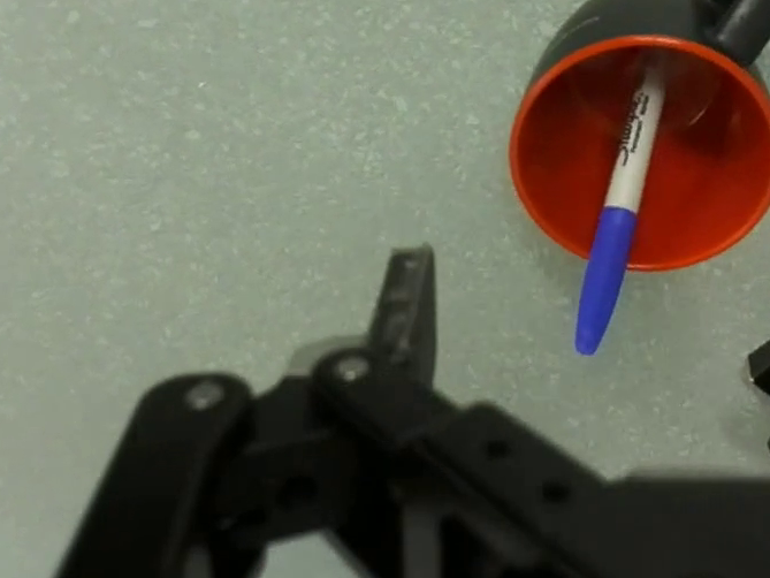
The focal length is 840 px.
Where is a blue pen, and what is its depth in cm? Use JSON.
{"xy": [638, 139], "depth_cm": 30.2}
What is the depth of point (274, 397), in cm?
11.7
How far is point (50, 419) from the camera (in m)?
0.544
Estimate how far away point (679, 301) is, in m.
0.414
